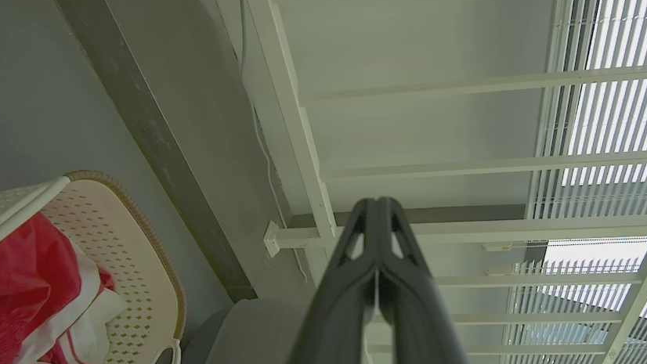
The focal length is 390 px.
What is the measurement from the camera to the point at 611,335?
105.1 cm

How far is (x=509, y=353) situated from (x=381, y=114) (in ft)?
3.158

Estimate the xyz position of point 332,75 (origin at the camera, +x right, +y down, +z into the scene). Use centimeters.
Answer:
(2.4, -27.9, 101.2)

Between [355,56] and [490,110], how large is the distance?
39.4 cm

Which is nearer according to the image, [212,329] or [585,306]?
[212,329]

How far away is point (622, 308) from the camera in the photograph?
100.5cm

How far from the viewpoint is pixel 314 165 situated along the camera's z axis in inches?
34.00

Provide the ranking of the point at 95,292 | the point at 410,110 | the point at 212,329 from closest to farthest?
the point at 95,292 → the point at 212,329 → the point at 410,110

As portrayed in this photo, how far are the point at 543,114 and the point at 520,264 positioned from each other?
19.77 inches

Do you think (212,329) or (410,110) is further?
(410,110)

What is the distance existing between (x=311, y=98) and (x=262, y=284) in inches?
19.98

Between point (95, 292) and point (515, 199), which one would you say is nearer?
point (95, 292)

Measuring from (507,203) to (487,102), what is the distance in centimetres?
35.8

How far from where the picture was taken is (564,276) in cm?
103.5

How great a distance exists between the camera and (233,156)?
90.1cm

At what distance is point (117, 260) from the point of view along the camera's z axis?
555 millimetres

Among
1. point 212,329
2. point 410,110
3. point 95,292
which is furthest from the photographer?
point 410,110

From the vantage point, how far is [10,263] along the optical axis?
0.405 metres

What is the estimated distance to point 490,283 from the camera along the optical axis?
1.050 m

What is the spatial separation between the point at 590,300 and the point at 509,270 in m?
0.299

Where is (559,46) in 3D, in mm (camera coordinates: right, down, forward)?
(499, -289, 765)

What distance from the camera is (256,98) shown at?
1047 mm

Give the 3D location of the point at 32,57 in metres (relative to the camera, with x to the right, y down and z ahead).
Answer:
(-0.386, -0.166, 0.536)
